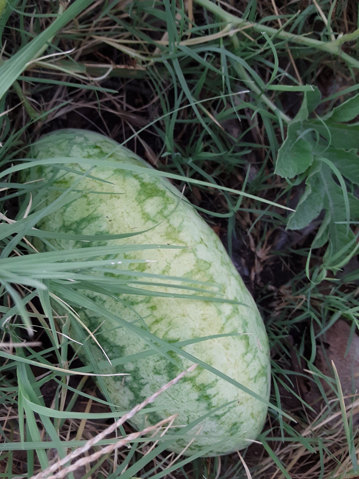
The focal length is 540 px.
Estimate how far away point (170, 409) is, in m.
0.358
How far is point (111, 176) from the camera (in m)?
0.364
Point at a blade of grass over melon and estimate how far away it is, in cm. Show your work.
Location: (136, 170)
Edge pixels: (5, 170), (292, 210)
Span in pixels = √((292 - 5)² + (210 - 170)²) = 290 px
Real span ≈ 16.3 cm
Distance from the camera = focal length × real span / span in pixels = 540 × 16.3 / 290 = 30.4 cm
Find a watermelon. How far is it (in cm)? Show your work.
Location: (165, 316)
Edge pixels: (67, 129), (242, 448)
Span in pixels = √((242 - 67)² + (448 - 129)²) = 364 px
Real span ≈ 24.0 cm
Distance from the camera = focal length × real span / span in pixels = 540 × 24.0 / 364 = 35.6 cm
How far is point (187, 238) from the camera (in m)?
0.361
